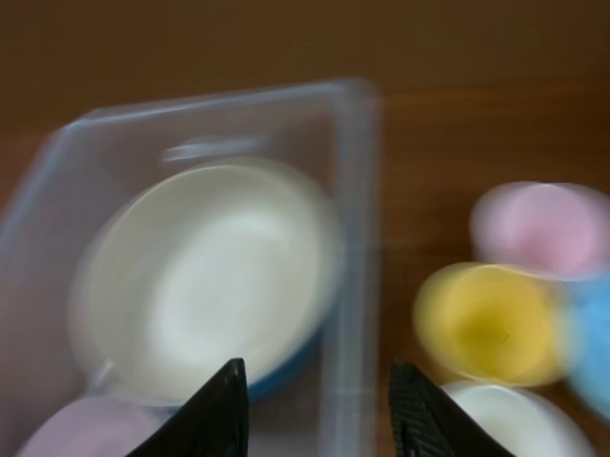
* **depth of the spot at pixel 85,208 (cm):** 37.5
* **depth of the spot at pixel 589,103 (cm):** 42.3
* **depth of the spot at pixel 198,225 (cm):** 38.1
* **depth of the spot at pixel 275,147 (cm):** 36.6
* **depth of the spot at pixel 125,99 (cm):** 59.8
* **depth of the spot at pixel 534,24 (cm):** 40.8
